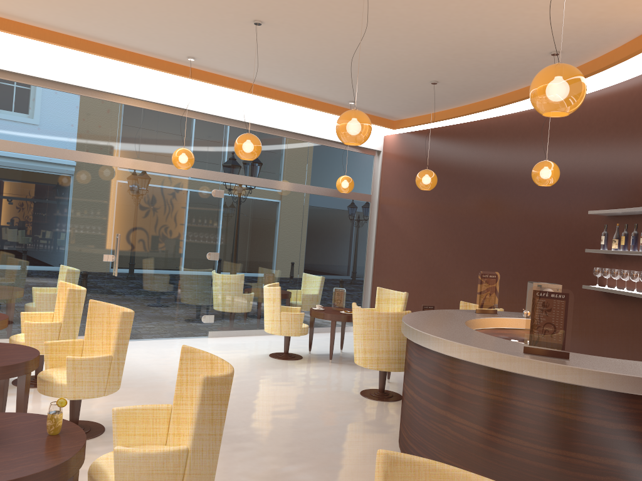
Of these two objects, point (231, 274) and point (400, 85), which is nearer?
point (400, 85)

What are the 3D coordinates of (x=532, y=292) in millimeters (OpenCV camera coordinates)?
(1295, 317, 3402)

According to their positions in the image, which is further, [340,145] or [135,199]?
[340,145]

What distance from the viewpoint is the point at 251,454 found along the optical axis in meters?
4.29

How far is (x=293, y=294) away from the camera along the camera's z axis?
9761 mm

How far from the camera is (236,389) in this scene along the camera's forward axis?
6.02m

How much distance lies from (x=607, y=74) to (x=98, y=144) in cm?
656

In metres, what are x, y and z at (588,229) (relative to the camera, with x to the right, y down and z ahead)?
(3.28, -0.13, 6.81)

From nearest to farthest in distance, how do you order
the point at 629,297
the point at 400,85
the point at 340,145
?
the point at 629,297, the point at 400,85, the point at 340,145

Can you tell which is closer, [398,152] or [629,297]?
[629,297]

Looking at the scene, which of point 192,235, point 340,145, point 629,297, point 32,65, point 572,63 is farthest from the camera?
point 340,145

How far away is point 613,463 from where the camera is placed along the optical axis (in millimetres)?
3043

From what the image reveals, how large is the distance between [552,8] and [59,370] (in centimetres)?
538

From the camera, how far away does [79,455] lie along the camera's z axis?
2.46m

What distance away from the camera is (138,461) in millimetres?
2506

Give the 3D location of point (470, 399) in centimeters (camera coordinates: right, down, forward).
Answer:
(95, 101, 353)

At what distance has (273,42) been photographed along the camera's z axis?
6627 millimetres

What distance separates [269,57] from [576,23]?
3.63 m

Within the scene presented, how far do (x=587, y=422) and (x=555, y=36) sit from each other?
13.9 ft

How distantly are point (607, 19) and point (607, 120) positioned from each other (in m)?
1.67

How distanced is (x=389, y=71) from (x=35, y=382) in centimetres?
557

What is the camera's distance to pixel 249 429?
4.82m

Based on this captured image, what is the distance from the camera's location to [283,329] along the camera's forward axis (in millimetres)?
7567
